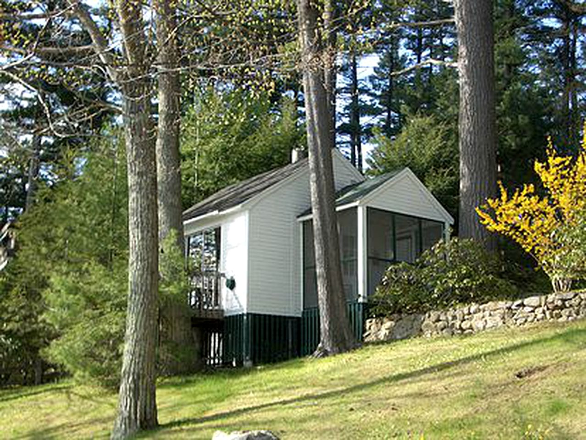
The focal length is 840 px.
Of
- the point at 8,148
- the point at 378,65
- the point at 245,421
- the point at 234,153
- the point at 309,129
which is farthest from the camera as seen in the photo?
the point at 378,65

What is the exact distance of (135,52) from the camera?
35.1ft

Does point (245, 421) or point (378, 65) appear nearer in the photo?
point (245, 421)

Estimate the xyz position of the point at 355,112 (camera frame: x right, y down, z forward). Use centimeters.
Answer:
(272, -470, 3672)

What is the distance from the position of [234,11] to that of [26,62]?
8.83 ft

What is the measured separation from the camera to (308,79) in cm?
1620

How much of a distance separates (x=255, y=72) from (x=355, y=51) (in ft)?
16.9

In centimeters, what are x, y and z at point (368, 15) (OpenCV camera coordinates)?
(245, -660, 2705)

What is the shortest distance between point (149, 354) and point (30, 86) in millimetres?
4254

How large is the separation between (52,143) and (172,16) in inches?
783

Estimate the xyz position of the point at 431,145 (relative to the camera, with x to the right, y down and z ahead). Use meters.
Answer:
(4.21, -2.28, 25.47)

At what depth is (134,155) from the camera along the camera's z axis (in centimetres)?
1198

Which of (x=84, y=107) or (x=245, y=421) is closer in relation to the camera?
(x=84, y=107)

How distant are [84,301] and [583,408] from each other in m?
9.19

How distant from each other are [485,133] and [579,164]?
3.59m

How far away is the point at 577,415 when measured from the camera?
877cm

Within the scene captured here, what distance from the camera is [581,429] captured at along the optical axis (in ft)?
27.6

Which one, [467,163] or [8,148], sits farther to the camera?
[467,163]

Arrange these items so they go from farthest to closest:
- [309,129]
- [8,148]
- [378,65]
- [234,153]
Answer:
1. [378,65]
2. [234,153]
3. [309,129]
4. [8,148]

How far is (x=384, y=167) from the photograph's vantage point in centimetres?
2619

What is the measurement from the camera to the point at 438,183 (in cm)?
2492

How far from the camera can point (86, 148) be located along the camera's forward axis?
69.7ft

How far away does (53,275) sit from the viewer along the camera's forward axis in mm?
16109
